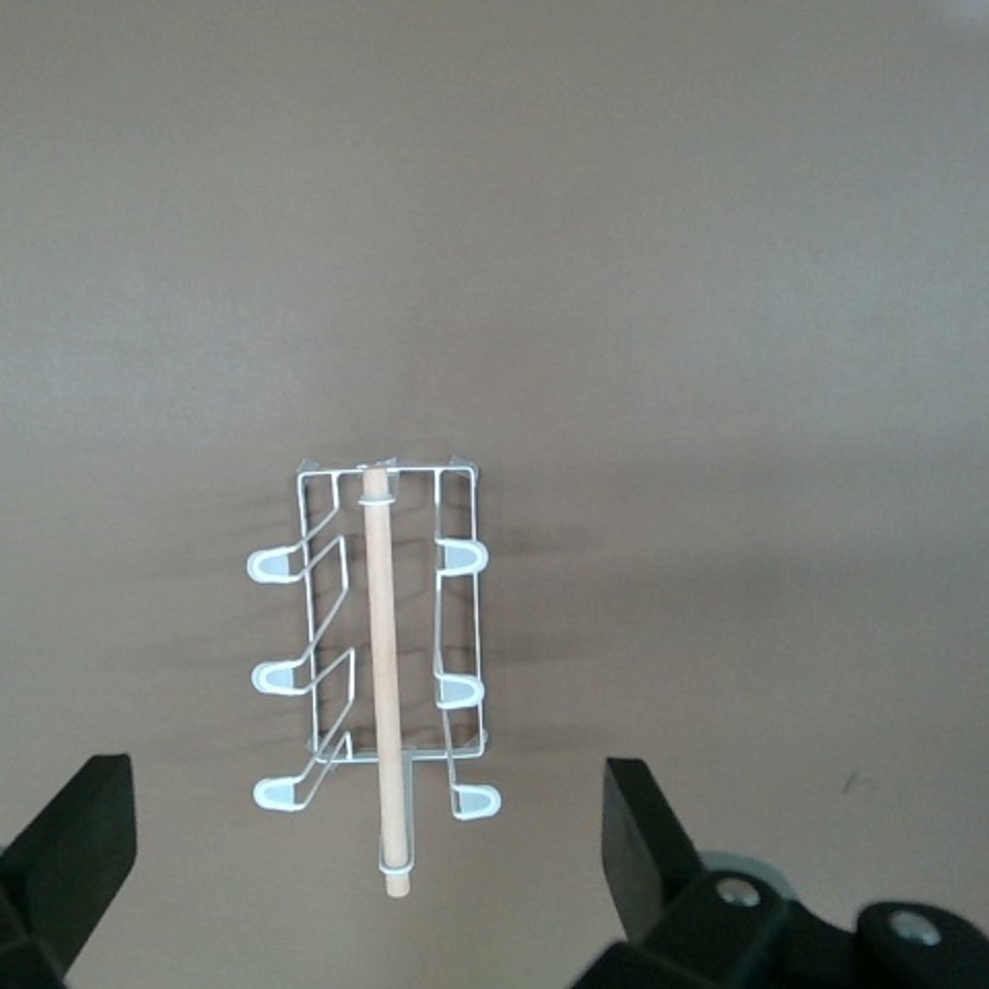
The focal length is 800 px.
Prompt: What's the spacing between the jaw tips and the wooden rod at (373, 479) (cm)? Answer in a sentence.
Response: Right now, the wooden rod at (373, 479) is 27.8cm from the gripper tips.

